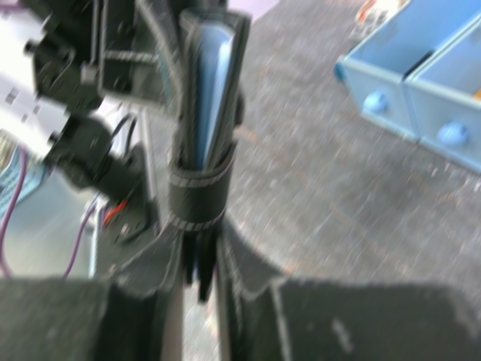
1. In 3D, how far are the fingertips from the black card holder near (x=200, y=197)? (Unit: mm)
44
